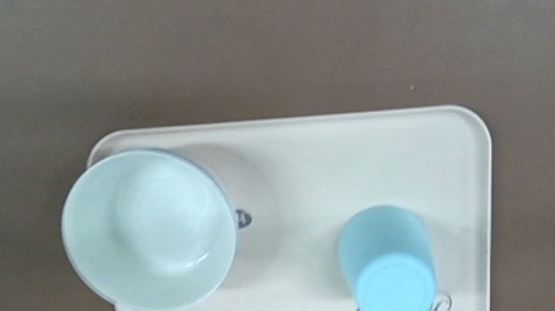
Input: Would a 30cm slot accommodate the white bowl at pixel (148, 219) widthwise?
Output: yep
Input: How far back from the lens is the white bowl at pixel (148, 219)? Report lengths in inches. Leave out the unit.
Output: 17.6
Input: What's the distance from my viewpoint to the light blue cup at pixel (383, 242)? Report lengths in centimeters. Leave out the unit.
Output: 41.0
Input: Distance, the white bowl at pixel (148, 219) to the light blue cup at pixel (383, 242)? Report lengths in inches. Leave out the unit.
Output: 7.1
